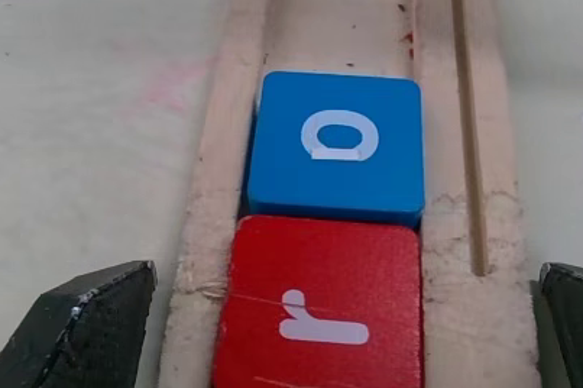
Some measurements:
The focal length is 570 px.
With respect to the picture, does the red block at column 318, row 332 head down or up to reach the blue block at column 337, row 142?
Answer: Up
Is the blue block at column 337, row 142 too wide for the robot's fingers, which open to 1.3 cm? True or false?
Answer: True
